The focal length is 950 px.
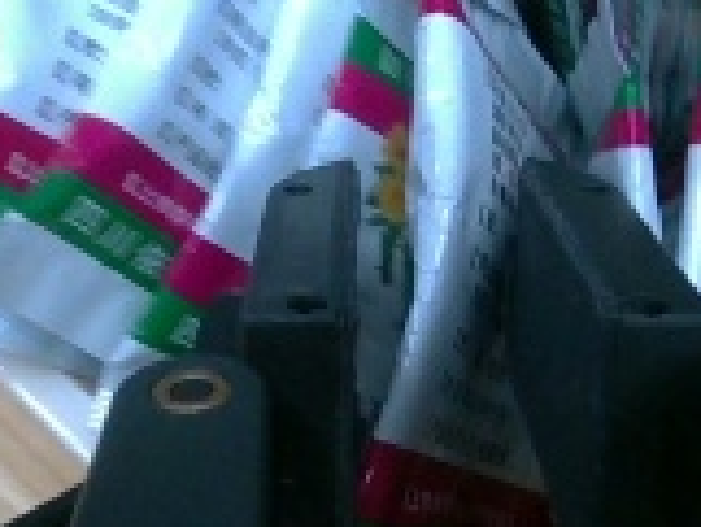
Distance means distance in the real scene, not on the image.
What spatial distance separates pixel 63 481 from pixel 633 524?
112mm

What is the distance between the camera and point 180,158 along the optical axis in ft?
0.371

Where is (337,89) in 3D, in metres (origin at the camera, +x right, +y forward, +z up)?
(-0.002, 0.118, 0.022)

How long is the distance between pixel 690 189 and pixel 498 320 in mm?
22

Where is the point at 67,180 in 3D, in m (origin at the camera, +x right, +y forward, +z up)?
(-0.032, 0.107, 0.010)

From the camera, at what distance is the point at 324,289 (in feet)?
0.250

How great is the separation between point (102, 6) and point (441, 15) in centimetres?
4.1

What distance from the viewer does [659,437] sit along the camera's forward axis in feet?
0.240

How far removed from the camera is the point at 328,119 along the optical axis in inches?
4.60

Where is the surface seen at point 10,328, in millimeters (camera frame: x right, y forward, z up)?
(-40, 112, -8)

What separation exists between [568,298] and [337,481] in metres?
0.024

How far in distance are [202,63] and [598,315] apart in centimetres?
6.3

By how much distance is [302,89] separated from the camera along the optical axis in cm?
11.7

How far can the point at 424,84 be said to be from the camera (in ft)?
0.294

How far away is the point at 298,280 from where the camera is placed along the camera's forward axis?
7.7cm

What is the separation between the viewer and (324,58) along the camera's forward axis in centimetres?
11.8

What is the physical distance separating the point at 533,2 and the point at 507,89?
2.6cm

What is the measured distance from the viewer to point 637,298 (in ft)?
0.235
